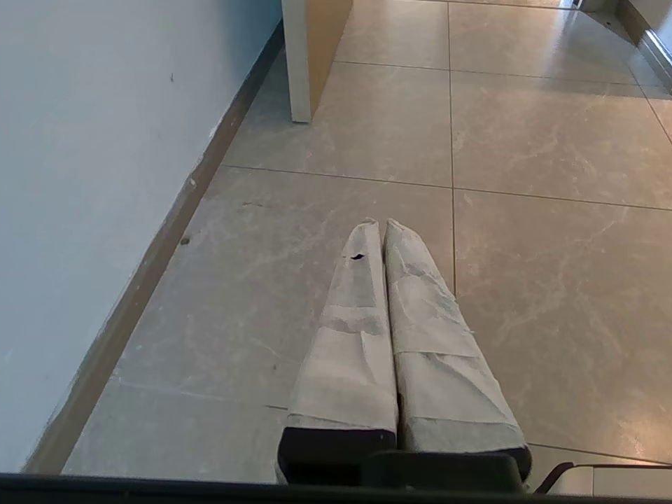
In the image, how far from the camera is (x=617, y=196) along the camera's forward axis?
1.151 meters

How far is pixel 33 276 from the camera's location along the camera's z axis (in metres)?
0.627

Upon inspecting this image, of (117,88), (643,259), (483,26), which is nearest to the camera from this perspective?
(117,88)

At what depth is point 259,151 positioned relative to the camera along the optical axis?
127.1 centimetres

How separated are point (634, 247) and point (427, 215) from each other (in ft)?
1.558

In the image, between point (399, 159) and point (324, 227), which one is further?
point (399, 159)

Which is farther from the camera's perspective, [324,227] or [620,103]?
[620,103]

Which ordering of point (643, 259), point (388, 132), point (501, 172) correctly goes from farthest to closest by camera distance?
point (388, 132) > point (501, 172) > point (643, 259)

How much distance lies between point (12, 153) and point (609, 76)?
1744 millimetres

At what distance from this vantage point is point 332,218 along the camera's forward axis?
1.095m

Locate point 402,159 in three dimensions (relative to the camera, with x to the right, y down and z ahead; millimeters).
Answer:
(180, -254, 1249)

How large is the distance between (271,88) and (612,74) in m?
1.184

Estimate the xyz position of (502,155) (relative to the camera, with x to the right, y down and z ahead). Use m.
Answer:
(0.462, -0.268, 1.264)

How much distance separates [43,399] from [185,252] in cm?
42.6

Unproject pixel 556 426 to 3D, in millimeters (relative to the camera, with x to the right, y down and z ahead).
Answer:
(371, 295, 758)

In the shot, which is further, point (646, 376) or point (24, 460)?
point (646, 376)

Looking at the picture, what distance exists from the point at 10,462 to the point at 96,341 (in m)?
0.216

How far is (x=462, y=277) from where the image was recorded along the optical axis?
0.973 metres

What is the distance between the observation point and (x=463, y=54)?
1676mm

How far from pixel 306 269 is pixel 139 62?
50.8 centimetres

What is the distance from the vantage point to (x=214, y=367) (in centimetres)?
83.1

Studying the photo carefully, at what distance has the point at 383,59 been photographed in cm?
164.0

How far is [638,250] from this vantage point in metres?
1.026
